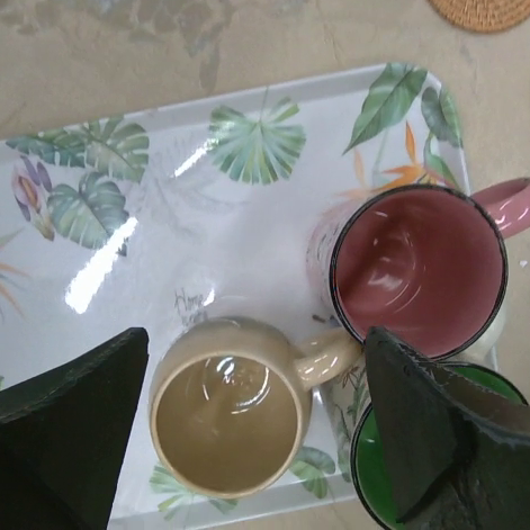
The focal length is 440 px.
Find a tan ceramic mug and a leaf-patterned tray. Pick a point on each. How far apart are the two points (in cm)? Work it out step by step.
Tan ceramic mug: pixel (231, 395), depth: about 32.8 cm
Leaf-patterned tray: pixel (158, 219), depth: about 32.0 cm
Gap across the image: about 14.1 cm
Depth gap = 32.8 - 32.0 = 0.8 cm
Total distance = sqrt(gap across the image^2 + depth gap^2) = sqrt(14.1^2 + 0.8^2) = 14.1 cm
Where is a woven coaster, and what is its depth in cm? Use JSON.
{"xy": [485, 11], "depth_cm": 31.2}
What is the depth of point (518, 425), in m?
0.067
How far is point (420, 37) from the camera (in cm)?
31.9
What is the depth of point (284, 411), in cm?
28.5
